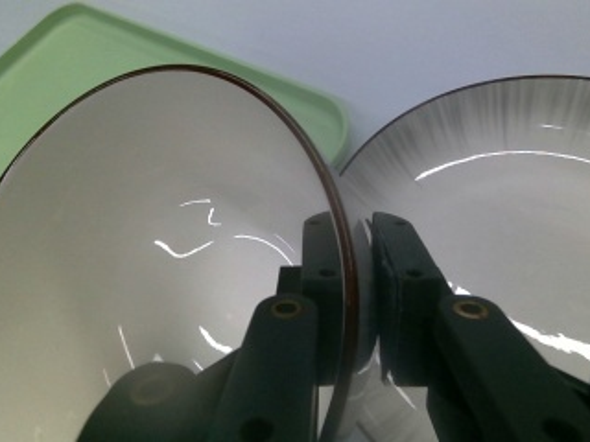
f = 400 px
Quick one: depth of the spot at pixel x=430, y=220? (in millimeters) The depth is 193 millimeters.
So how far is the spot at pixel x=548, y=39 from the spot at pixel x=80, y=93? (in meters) Roughly 0.352 meters.
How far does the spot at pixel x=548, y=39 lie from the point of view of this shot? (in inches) Its depth is about 8.9 inches.
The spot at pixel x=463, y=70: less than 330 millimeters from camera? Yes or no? yes
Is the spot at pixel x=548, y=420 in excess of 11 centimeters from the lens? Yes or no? no
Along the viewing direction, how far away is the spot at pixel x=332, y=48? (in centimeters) Roughly 28.0 centimeters from the viewpoint.
